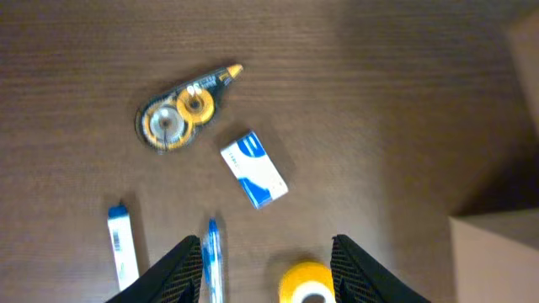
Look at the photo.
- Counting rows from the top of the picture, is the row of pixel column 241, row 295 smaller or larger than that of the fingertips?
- Larger.
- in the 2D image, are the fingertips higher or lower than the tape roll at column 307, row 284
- Higher.
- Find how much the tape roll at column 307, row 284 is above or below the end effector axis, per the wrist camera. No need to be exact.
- 0.11 meters down.
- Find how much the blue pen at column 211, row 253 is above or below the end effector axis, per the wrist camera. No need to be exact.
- 0.10 meters down.
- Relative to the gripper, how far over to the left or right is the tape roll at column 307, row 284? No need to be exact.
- 0.03 meters right.
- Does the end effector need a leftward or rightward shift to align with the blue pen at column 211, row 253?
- Left.
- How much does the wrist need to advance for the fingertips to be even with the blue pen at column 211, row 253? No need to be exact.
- Roughly 0.09 meters.
